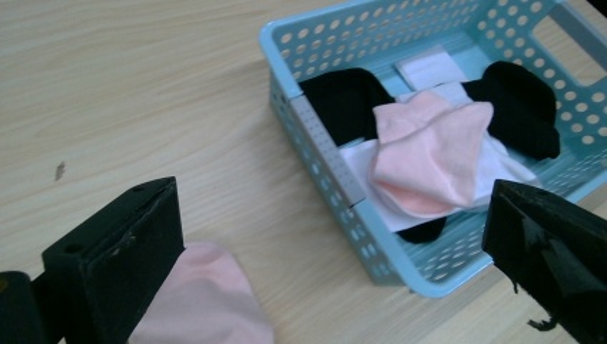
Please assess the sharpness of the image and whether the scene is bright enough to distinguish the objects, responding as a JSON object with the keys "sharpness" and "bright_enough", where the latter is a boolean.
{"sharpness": "slightly soft", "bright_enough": true}

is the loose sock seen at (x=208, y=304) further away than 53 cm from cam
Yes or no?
No

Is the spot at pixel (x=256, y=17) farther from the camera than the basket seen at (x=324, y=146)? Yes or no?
Yes

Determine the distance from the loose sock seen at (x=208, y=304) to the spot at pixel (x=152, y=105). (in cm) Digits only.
17.8

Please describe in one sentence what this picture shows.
A light blue plastic basket holding black, white and pink fabric items that look like socks stands on a pale wooden surface, with another pink item lying outside it and dark gripper fingers at the edges of the view.

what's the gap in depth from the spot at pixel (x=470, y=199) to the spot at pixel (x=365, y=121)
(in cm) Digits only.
5.7

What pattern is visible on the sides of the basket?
Rows of round holes

